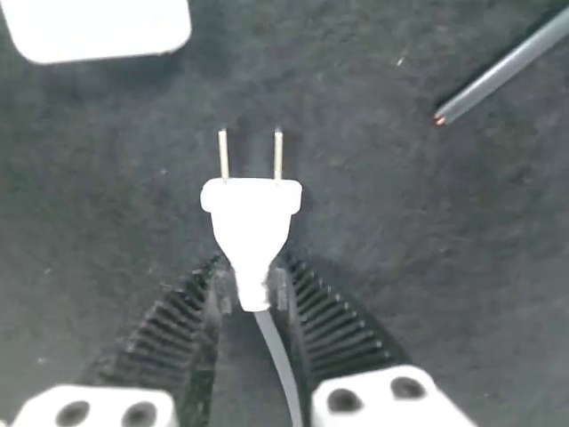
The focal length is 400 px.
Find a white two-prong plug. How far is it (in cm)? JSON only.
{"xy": [252, 209], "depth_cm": 10.2}
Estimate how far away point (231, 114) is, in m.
0.097
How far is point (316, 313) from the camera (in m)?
0.097
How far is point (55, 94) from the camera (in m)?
0.095
